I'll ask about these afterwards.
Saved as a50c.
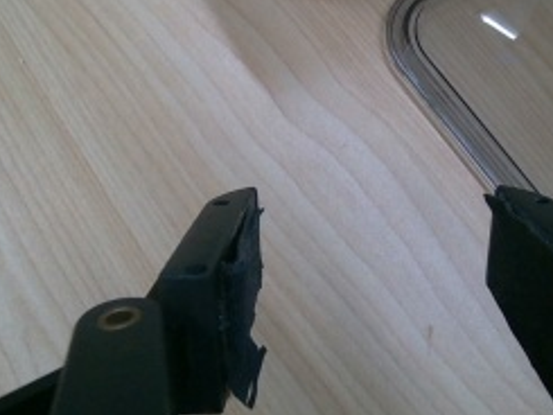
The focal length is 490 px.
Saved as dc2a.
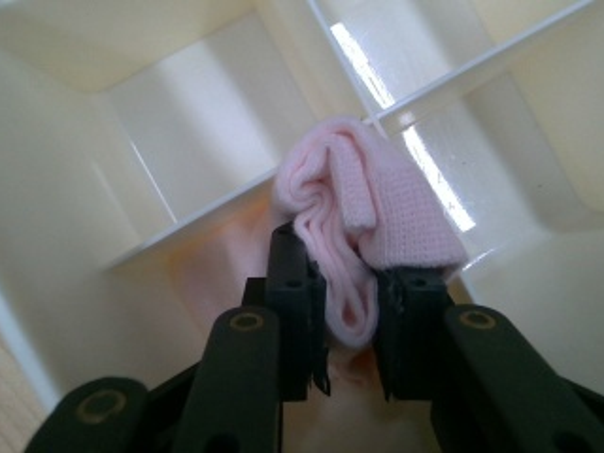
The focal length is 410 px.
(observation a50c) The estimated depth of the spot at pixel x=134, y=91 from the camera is 18.5cm.
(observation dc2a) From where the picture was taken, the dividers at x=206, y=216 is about 8.9cm away.
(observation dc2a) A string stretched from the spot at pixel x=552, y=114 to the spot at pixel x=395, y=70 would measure 4.9cm.
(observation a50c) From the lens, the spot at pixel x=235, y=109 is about 18.8cm away.
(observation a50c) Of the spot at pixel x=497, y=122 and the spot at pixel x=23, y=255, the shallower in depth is the spot at pixel x=23, y=255.
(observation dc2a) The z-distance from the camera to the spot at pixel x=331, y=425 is 13.2cm.
